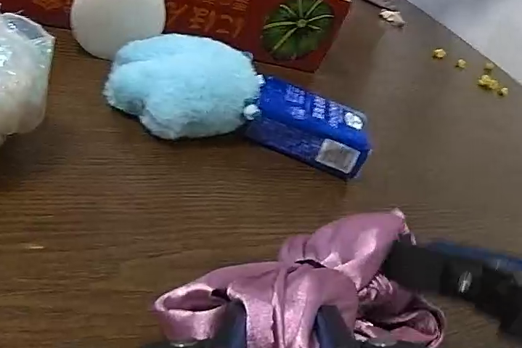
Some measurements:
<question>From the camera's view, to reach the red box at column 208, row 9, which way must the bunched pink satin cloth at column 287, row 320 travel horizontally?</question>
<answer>left</answer>
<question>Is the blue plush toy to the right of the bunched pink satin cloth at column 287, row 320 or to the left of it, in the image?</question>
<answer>left</answer>
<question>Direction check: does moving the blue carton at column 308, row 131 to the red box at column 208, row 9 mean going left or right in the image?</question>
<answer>left</answer>
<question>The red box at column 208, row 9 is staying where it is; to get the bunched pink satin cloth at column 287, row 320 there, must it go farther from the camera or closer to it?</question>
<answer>farther</answer>
